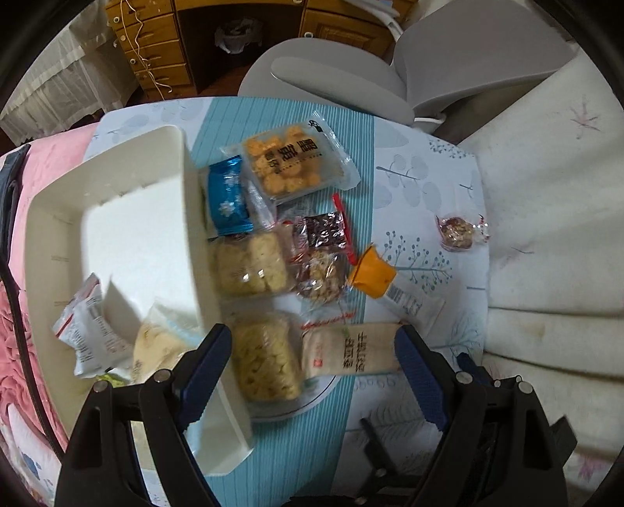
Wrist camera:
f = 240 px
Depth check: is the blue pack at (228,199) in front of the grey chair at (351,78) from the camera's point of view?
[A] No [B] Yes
B
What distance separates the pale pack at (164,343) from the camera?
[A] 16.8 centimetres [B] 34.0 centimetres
A
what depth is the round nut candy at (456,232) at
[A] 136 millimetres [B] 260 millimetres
B
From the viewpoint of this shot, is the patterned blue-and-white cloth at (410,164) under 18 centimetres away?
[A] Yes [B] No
B
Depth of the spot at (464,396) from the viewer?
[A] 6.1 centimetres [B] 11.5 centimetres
A
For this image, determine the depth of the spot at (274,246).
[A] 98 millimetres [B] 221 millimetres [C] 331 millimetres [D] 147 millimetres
B
